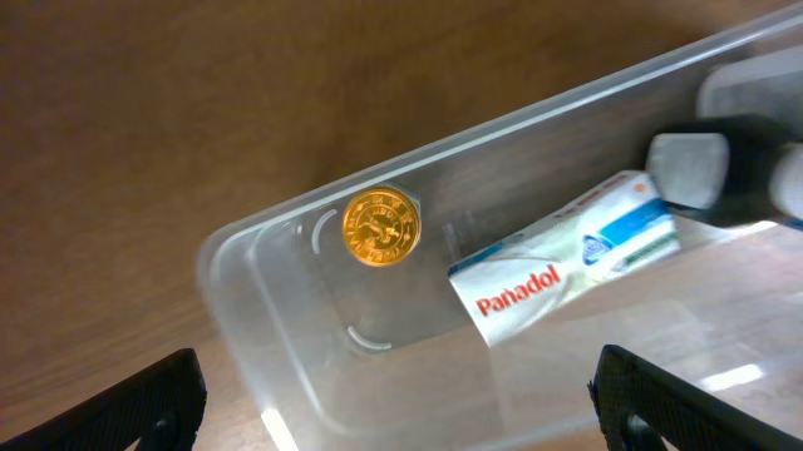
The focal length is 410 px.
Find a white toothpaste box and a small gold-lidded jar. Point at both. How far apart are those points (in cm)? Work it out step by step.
White toothpaste box: at (609, 233), depth: about 22.1 cm
Small gold-lidded jar: at (380, 214), depth: about 20.6 cm
Gap in the image plane: about 12.4 cm
Depth gap = 22.1 - 20.6 = 1.5 cm
Distance = sqrt(gap in the image plane^2 + depth gap^2) = sqrt(12.4^2 + 1.5^2) = 12.5 cm
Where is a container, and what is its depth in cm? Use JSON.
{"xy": [374, 375], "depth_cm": 28.4}
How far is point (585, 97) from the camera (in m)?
0.24
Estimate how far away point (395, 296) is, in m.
0.27
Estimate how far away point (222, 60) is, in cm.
24.9
